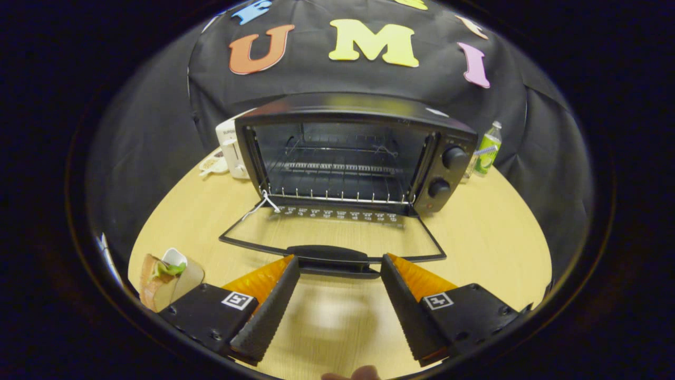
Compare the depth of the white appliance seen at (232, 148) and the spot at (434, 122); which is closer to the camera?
the spot at (434, 122)
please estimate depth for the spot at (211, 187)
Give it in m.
0.344 m
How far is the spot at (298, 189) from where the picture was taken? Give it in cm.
30.3 cm
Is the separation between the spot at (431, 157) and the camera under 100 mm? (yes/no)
no
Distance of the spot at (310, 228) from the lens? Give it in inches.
10.5 in
